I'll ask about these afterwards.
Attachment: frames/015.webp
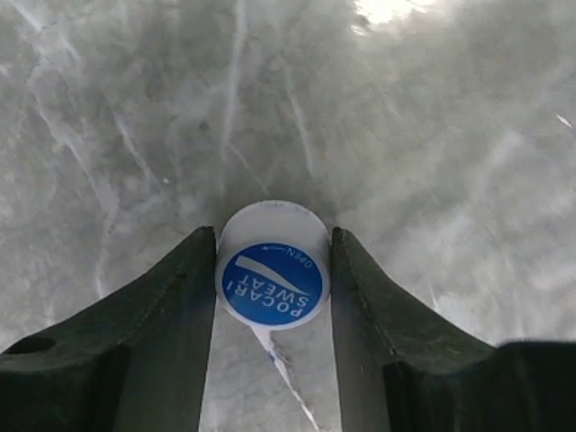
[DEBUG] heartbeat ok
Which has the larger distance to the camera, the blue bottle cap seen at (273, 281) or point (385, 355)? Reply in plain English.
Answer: The more distant is the blue bottle cap seen at (273, 281).
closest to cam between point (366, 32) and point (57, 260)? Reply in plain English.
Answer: Pretty sure it's point (366, 32).
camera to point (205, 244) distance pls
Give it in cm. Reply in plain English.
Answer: Depth: 13.3cm.
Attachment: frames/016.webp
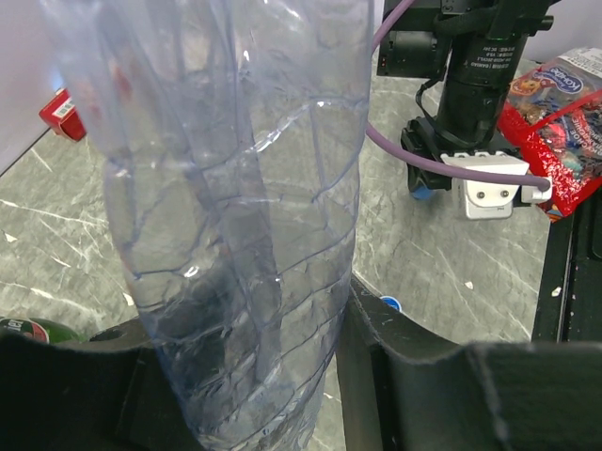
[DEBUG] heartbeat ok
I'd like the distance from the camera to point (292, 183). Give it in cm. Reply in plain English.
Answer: It's 8.0cm away.
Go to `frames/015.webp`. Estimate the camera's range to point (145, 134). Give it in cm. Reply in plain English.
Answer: It's roughly 14.1cm from the lens.
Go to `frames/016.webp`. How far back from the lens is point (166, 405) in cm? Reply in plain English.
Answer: 7.5cm or so.
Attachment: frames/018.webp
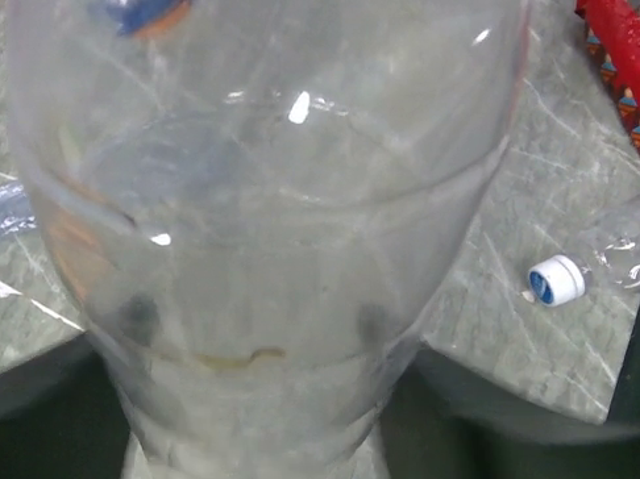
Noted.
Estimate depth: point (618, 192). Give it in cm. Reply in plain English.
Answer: The camera is 42.2cm from point (618, 192).
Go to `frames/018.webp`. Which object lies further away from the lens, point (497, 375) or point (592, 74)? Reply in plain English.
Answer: Probably point (592, 74).
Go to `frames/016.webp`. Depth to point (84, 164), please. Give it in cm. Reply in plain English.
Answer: It's roughly 52.3cm from the lens.
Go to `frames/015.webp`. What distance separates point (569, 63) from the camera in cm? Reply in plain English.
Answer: About 13.5cm from the camera.
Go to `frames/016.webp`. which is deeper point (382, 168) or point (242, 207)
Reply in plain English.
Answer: Point (382, 168) is the more distant one.
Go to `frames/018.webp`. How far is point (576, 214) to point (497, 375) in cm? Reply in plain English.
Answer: I'd say 14.7cm.
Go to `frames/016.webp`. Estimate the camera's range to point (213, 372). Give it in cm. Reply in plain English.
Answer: Its depth is about 8.1cm.
